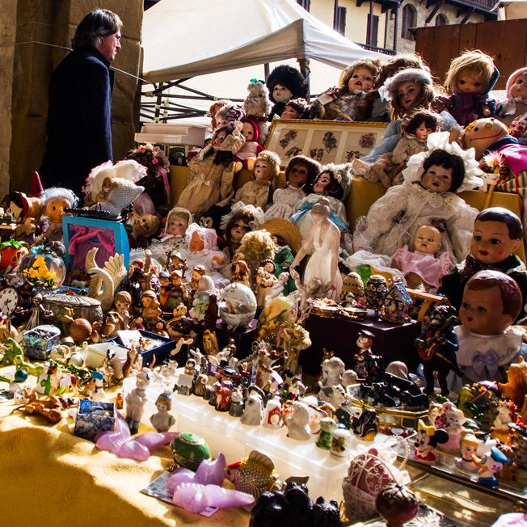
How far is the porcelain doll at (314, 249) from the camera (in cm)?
236.9
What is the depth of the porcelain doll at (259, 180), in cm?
310.9
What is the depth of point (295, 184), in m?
2.951
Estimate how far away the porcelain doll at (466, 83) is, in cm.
339.6
